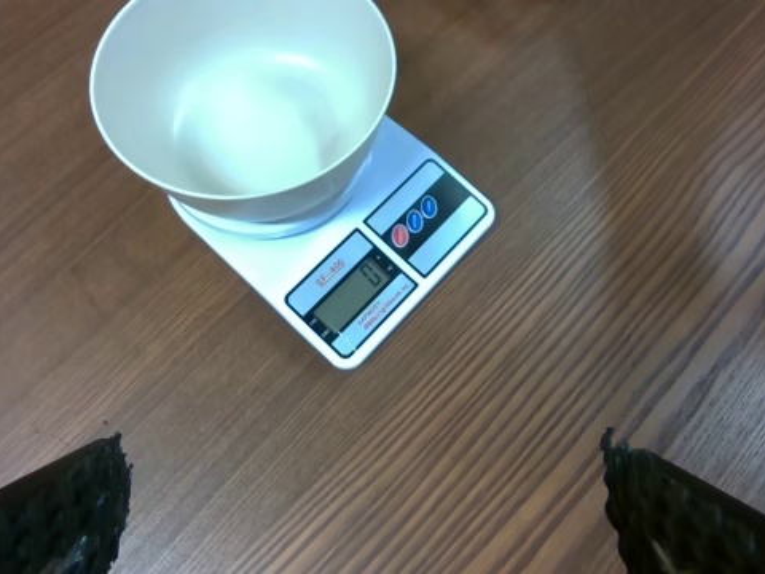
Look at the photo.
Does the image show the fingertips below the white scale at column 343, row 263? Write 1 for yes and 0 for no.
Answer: 1
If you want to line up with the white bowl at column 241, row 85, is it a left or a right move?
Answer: left
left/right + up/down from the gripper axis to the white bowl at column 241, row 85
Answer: left: 92 mm, up: 42 mm
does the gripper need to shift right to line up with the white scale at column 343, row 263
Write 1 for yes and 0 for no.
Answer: 0
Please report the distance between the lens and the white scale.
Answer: 331 mm
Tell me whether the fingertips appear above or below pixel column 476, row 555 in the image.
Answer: above
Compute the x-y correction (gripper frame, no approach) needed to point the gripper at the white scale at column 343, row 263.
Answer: left: 22 mm, down: 60 mm
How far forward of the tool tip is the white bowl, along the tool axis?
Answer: 300 mm
